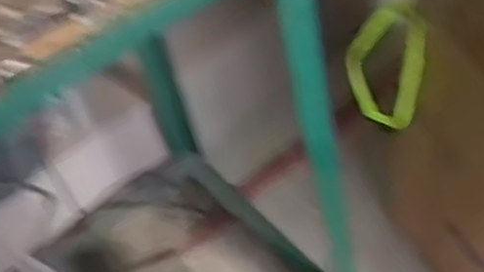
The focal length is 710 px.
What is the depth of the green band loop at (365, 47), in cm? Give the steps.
Edges: (396, 1), (392, 130)
Physical size ≈ 16.0 cm
Size in pixels = √((396 - 392)² + (130 - 1)²) = 129 px
Depth = focal length · physical size / size in pixels = 710 · 16.0 / 129 = 88.1 cm
